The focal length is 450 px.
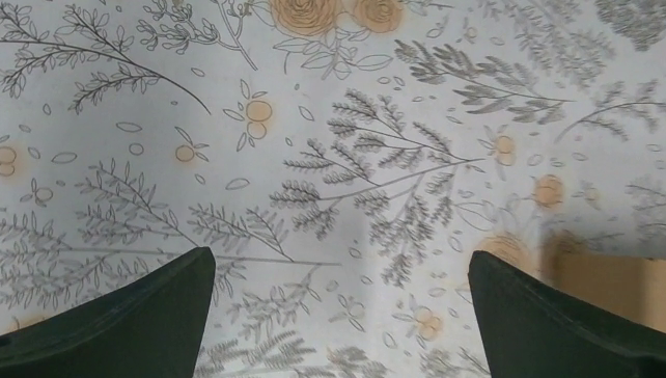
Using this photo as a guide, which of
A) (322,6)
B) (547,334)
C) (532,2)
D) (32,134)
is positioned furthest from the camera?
(532,2)

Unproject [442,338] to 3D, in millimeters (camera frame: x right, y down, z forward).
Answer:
(59, 80, 234)

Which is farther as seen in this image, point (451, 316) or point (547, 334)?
point (451, 316)

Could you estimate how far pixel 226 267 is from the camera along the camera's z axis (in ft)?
0.72

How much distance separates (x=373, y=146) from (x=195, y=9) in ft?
0.38

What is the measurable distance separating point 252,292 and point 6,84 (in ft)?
0.49

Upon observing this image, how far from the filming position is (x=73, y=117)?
0.21 m

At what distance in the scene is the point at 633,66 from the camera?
0.902 ft

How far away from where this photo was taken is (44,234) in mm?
207

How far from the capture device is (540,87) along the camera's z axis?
0.26 m

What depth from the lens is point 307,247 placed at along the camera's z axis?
227 mm

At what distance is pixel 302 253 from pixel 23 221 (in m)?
0.13

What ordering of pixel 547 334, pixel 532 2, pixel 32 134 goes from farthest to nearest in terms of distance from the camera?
pixel 532 2 > pixel 32 134 > pixel 547 334

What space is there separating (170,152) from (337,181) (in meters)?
0.08

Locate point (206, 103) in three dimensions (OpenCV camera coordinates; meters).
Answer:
(-0.063, -0.043, 0.227)

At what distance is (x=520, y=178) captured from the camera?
0.828ft

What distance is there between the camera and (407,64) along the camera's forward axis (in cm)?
24.8

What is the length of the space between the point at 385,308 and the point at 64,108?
184 millimetres

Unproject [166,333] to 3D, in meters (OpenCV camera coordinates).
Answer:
(-0.041, 0.036, 0.111)

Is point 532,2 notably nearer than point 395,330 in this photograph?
No

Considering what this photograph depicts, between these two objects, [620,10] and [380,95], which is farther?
[620,10]

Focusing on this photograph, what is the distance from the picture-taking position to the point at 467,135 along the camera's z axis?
0.819 ft

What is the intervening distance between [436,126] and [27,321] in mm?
221
